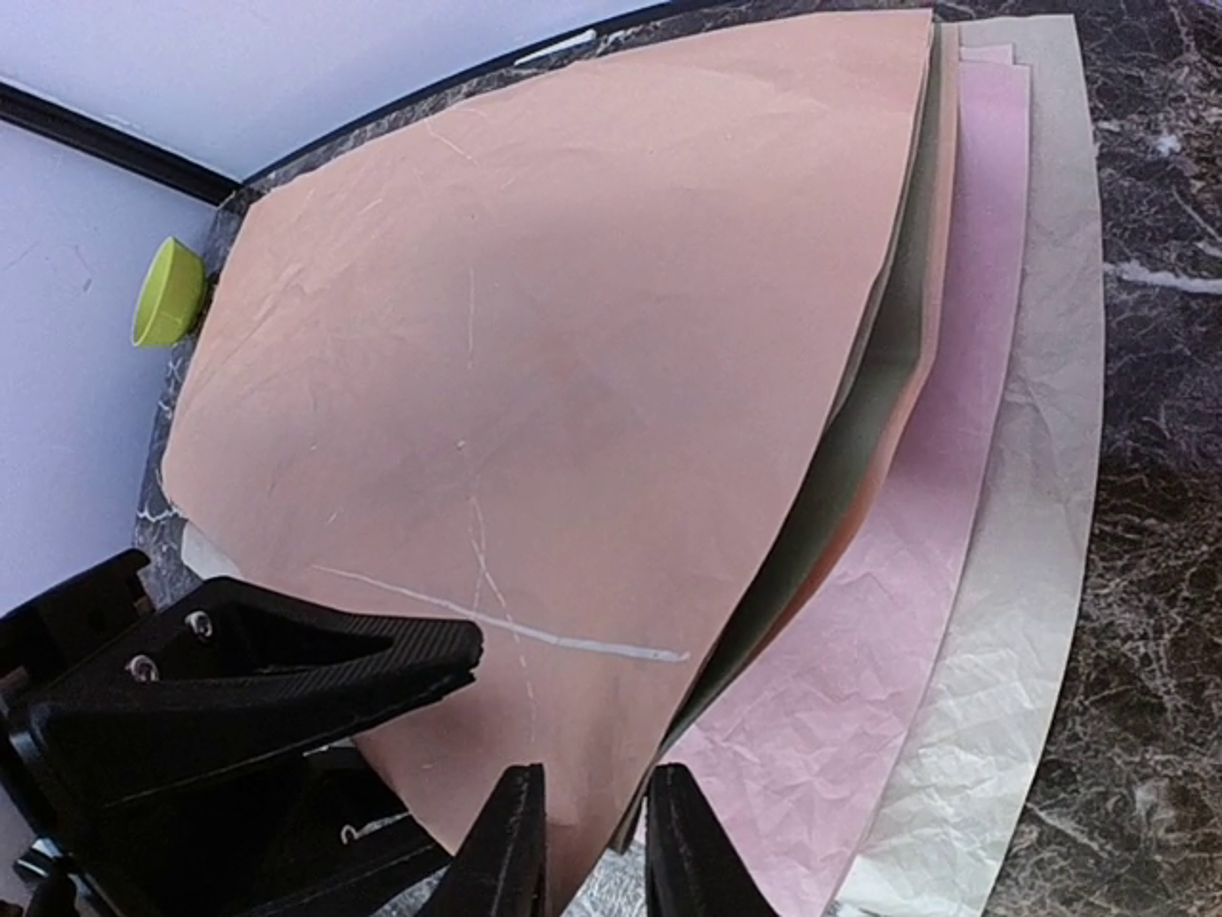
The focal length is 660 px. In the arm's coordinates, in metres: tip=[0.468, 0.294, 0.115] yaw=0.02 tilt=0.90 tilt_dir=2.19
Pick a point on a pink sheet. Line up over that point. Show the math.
Pink sheet: pixel (791, 755)
Where the gripper would land: (793, 716)
Error right in the image ≈ 0.000 m
Error up in the image ≈ -0.012 m
Image right, in the arm's axes = (cos(yaw), sin(yaw)) = (cos(0.02), sin(0.02)) = (1.000, 0.020)
Image up, in the arm's axes = (-sin(yaw), cos(yaw)) = (-0.020, 1.000)
Move = error right * image right + error up * image up = 0.000 * (1.000, 0.020) + (-0.012) * (-0.020, 1.000) = (0.000, -0.012) m
Target = tip + move = (0.468, 0.294) + (0.000, -0.012) = (0.468, 0.282) m
Distance to move = sqrt(0.000^2 + (-0.012)^2) = 0.012 m
Lined up before moving (within 0.02 m)? 0.012 < 0.02, so yes
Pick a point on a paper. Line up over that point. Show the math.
Paper: pixel (957, 791)
Where the gripper would land: (793, 716)
Error right in the image ≈ 0.047 m
Error up in the image ≈ -0.023 m
Image right, in the arm's axes = (cos(yaw), sin(yaw)) = (cos(0.02), sin(0.02)) = (1.000, 0.020)
Image up, in the arm's axes = (-sin(yaw), cos(yaw)) = (-0.020, 1.000)
Move = error right * image right + error up * image up = 0.047 * (1.000, 0.020) + (-0.023) * (-0.020, 1.000) = (0.047, -0.022) m
Target = tip + move = (0.468, 0.294) + (0.047, -0.022) = (0.515, 0.272) m
Distance to move = sqrt(0.047^2 + (-0.022)^2) = 0.052 m
Lined up before moving (within 0.02 m)? 0.052 >= 0.02, so no
